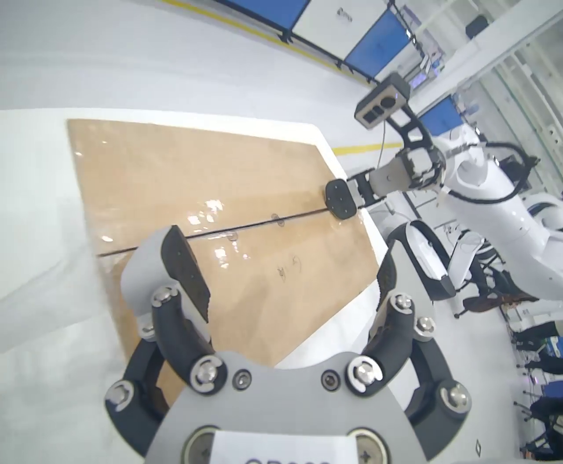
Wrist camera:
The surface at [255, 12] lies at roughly 205 centimeters from the camera.
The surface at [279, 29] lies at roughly 236 centimeters from the camera.
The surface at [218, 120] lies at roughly 48 centimeters from the camera.
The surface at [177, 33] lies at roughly 141 centimeters from the camera.
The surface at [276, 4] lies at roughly 207 centimeters from the camera.
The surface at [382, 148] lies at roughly 311 centimeters from the camera.
